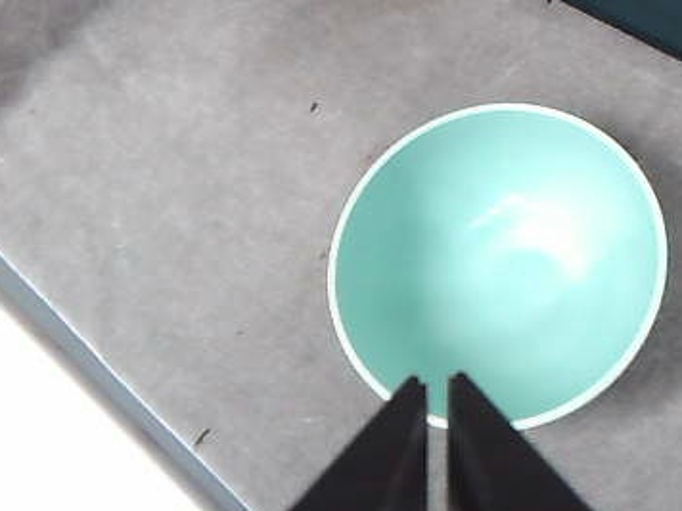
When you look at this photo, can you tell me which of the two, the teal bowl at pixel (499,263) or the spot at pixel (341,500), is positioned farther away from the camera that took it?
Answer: the teal bowl at pixel (499,263)
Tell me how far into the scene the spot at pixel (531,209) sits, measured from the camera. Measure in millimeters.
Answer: 344 millimetres
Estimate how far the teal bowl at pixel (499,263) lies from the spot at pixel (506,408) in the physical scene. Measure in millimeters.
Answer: 64 millimetres
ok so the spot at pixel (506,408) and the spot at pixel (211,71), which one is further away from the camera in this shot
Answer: the spot at pixel (211,71)
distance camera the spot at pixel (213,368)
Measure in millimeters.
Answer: 388 millimetres
